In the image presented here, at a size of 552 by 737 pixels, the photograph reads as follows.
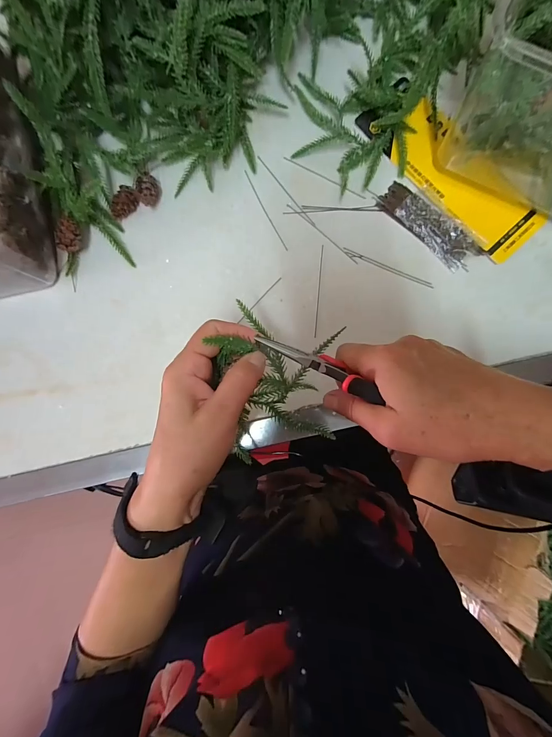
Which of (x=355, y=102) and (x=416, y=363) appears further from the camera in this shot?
(x=355, y=102)

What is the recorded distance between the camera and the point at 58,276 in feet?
1.141

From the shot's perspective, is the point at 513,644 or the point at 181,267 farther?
the point at 513,644

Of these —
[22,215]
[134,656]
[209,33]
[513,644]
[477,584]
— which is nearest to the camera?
[134,656]

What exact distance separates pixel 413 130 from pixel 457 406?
0.335 m

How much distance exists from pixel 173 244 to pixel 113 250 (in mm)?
64

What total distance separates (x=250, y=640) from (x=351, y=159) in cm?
43.8

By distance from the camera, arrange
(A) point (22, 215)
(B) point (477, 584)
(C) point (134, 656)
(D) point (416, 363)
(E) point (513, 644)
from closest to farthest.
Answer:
1. (D) point (416, 363)
2. (C) point (134, 656)
3. (A) point (22, 215)
4. (E) point (513, 644)
5. (B) point (477, 584)

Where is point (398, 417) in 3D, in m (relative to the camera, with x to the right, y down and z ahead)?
(0.070, 0.028, 0.186)

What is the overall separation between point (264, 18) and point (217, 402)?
36.4cm

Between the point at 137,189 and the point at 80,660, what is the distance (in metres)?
0.418

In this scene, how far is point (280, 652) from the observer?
20.5 cm

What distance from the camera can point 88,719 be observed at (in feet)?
0.726

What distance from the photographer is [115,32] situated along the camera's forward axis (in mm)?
293

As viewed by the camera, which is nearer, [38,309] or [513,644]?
[38,309]

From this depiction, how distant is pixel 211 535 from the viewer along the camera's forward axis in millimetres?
255

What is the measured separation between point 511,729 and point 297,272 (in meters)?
0.348

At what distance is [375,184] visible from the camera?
1.157 ft

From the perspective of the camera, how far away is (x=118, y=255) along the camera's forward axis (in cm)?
35.0

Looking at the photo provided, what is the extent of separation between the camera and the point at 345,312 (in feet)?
1.129

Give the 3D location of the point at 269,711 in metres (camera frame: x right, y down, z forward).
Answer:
(-0.004, 0.192, 0.181)

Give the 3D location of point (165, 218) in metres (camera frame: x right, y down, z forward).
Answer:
(-0.122, -0.165, 0.356)

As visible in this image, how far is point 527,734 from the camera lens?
15.2 centimetres
